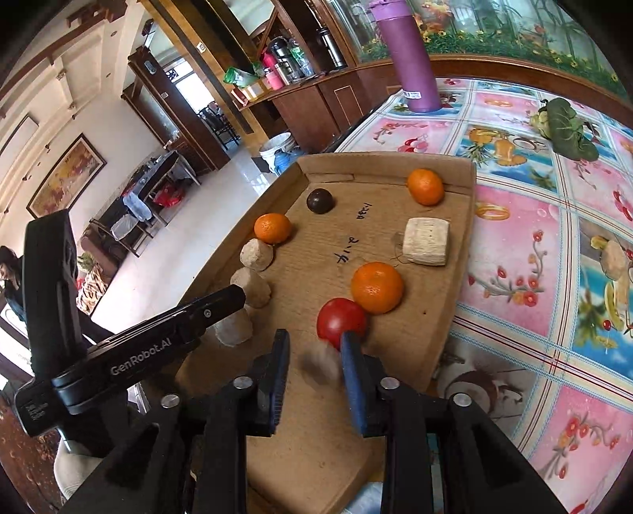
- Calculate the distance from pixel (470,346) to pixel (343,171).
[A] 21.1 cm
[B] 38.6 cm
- A
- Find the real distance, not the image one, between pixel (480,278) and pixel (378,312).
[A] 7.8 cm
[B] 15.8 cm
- A
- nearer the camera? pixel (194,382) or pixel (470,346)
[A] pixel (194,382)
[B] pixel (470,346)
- B
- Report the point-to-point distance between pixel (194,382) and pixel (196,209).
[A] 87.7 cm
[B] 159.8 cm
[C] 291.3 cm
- C
